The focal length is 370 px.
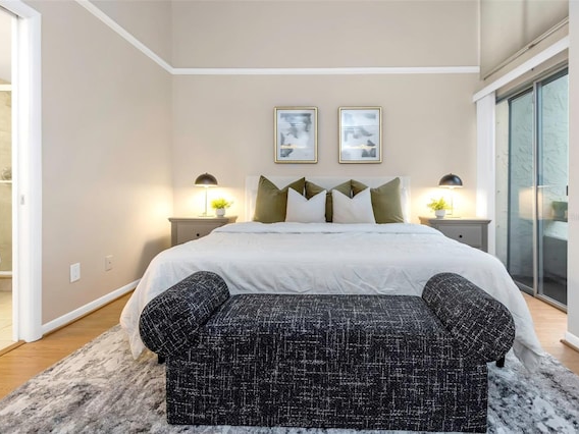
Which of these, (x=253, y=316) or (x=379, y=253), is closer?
(x=253, y=316)

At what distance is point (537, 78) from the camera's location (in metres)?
3.28

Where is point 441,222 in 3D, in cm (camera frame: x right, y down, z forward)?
(156, 6, 381)

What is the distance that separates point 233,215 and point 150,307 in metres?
3.00

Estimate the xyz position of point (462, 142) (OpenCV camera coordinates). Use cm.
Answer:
(199, -87, 429)

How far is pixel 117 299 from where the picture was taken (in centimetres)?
331

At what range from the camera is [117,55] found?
10.7 ft

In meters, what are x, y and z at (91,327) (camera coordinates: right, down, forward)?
(-1.42, 0.79, 2.60)

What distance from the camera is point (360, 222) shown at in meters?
3.44

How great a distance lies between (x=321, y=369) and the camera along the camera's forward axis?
1411 millimetres

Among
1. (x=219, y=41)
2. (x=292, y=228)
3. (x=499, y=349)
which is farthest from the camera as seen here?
(x=219, y=41)

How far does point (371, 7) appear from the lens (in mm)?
4268

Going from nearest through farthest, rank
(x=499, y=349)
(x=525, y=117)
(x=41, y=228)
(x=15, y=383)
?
(x=499, y=349), (x=15, y=383), (x=41, y=228), (x=525, y=117)

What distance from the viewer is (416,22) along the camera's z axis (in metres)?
4.26

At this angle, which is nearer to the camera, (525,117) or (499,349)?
(499,349)

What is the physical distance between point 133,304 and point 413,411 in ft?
4.92

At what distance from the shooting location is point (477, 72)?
14.0ft

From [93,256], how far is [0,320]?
786 mm

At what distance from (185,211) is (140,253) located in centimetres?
89

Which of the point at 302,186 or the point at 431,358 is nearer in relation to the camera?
the point at 431,358

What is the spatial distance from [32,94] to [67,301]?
145cm

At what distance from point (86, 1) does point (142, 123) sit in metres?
1.17

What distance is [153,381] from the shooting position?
180 cm
